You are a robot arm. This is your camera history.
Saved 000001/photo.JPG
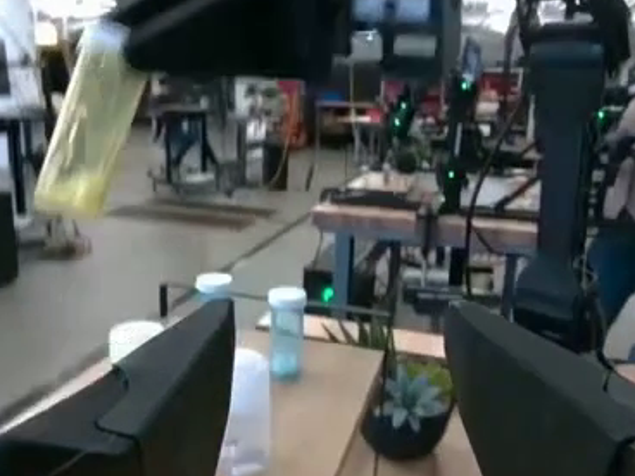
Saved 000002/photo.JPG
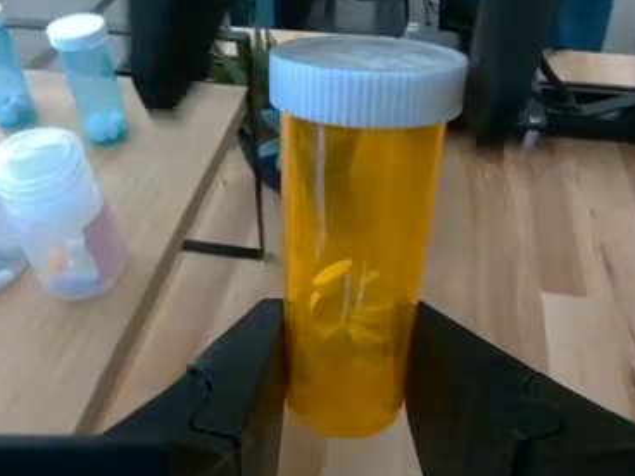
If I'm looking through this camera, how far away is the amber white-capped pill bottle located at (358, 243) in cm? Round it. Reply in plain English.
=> The depth of the amber white-capped pill bottle located at (358, 243) is 8 centimetres.
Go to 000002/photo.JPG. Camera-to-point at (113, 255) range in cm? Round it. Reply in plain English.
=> The point at (113, 255) appears at a camera distance of 23 centimetres.
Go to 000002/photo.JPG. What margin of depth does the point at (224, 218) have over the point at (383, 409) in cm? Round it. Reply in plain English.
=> The offset in depth of the point at (224, 218) relative to the point at (383, 409) is 38 centimetres.
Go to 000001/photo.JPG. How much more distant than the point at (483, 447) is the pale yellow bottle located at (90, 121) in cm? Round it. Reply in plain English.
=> Behind the point at (483, 447), at a greater camera distance, sits the pale yellow bottle located at (90, 121), by 9 centimetres.
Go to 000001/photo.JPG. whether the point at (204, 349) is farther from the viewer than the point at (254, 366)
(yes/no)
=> No
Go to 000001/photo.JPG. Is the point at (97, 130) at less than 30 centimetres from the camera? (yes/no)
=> Yes
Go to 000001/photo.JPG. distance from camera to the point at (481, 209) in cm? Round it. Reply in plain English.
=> In camera coordinates, the point at (481, 209) has a depth of 177 centimetres.
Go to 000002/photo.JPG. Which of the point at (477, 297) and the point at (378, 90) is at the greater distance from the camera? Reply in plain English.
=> Between the point at (477, 297) and the point at (378, 90), the object deeper in the scene is the point at (477, 297).
